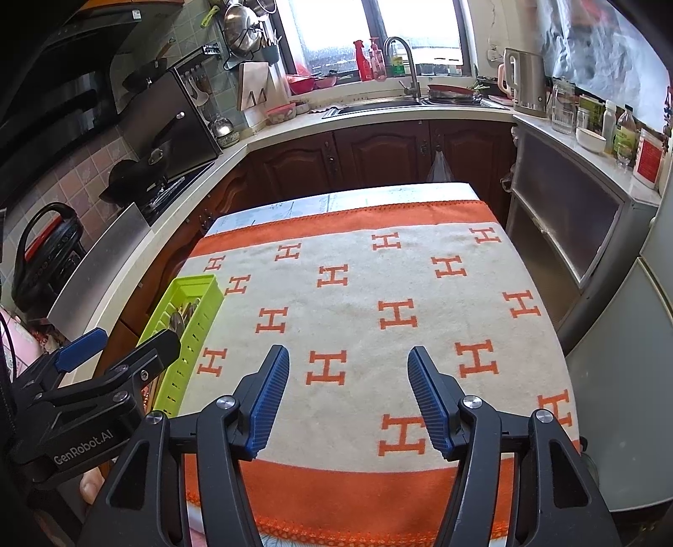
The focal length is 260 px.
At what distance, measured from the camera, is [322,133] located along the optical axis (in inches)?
33.04

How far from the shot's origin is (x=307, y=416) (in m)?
0.25

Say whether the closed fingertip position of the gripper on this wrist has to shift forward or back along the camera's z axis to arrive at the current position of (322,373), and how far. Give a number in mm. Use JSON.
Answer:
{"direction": "forward", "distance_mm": 158}

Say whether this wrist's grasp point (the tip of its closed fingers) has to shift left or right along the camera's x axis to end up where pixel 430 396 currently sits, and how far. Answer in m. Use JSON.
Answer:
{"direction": "right", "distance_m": 0.029}

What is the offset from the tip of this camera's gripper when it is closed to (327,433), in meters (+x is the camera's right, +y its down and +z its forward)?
(-0.022, 0.113, 0.108)

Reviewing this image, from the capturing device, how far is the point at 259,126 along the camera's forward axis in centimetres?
102.6

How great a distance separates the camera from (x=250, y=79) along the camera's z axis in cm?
80.2

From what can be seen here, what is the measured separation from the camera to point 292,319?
35.0 cm

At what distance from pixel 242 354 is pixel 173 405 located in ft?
0.43

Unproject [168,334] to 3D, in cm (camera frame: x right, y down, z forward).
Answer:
(-10.1, 2.6, 11.8)

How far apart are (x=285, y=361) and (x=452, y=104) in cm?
114.5

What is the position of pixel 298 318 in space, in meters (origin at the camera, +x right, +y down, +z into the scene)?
(-0.068, 0.040, 0.349)

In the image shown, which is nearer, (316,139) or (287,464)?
(287,464)

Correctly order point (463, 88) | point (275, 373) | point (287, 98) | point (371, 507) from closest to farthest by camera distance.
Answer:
1. point (275, 373)
2. point (371, 507)
3. point (463, 88)
4. point (287, 98)

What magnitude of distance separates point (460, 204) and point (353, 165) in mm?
603

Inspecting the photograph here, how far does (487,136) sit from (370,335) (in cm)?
95.5

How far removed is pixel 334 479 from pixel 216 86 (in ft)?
4.54

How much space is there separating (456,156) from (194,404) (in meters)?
1.10

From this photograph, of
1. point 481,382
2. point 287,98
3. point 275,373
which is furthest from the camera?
point 287,98

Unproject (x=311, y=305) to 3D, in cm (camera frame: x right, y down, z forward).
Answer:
(-5.1, 2.4, 36.0)

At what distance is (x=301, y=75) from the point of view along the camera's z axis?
107.5 cm

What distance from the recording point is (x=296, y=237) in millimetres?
482

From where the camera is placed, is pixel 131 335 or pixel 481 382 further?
pixel 131 335

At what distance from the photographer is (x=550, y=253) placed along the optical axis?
0.68 metres

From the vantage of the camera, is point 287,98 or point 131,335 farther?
point 287,98

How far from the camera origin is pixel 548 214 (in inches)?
25.54

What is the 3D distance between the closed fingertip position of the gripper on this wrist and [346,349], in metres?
0.18
